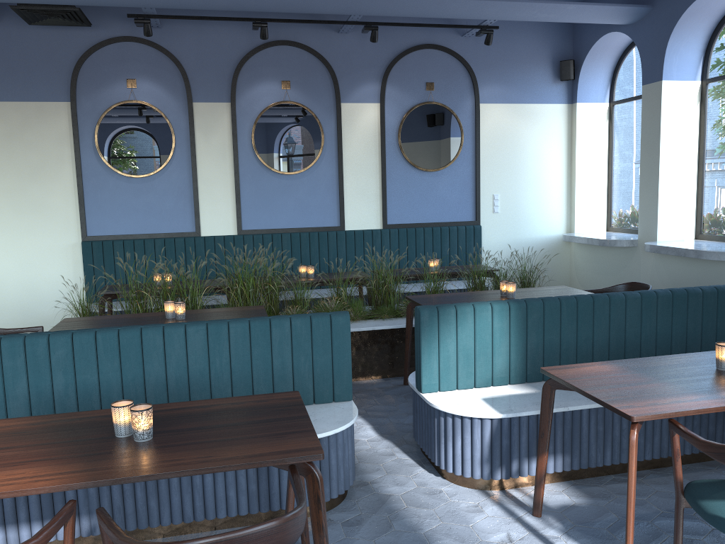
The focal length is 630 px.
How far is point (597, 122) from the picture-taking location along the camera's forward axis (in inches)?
323

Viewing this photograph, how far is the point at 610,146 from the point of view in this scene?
8.24 meters

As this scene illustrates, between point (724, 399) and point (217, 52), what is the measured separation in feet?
20.9

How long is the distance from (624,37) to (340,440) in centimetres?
659

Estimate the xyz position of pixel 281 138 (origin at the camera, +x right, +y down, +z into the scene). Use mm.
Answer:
(-958, -1578, 7422)

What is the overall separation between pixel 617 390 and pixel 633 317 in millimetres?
1375

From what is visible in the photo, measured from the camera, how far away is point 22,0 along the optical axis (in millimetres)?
5566

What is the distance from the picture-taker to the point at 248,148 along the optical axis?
737cm

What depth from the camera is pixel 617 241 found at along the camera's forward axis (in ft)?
23.3

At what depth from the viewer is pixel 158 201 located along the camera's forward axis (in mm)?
7212

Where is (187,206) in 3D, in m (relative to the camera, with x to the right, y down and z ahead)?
(-2.03, -0.76, 7.29)

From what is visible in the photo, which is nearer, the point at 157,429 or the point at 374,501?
the point at 157,429

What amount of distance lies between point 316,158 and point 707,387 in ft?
18.4

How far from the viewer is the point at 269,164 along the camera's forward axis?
7.43 meters

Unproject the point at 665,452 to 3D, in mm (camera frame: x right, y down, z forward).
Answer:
(1706, 1017, 3531)

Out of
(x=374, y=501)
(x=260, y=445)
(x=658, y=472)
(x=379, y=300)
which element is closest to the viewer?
(x=260, y=445)

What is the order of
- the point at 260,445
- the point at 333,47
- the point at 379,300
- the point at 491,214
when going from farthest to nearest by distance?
the point at 491,214 > the point at 333,47 > the point at 379,300 > the point at 260,445

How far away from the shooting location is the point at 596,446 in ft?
11.2

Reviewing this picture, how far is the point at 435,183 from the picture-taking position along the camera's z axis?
7.92 metres

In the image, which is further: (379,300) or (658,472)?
(379,300)

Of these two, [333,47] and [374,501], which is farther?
[333,47]

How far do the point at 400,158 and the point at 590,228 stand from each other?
275cm

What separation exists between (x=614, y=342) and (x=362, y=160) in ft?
14.8
